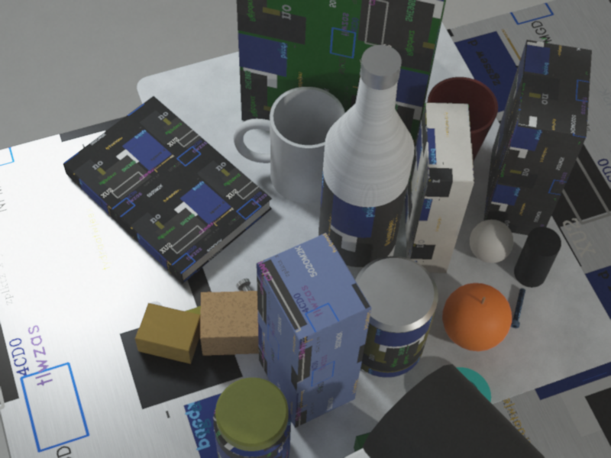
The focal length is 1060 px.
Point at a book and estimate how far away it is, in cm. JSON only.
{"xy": [168, 188], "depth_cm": 107.2}
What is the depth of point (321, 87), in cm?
105.5
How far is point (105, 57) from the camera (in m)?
1.993
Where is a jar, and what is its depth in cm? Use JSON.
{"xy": [252, 420], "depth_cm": 86.3}
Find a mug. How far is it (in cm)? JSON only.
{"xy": [299, 126], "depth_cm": 109.2}
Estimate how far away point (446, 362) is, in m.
1.007
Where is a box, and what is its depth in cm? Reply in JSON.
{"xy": [538, 135], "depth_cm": 93.4}
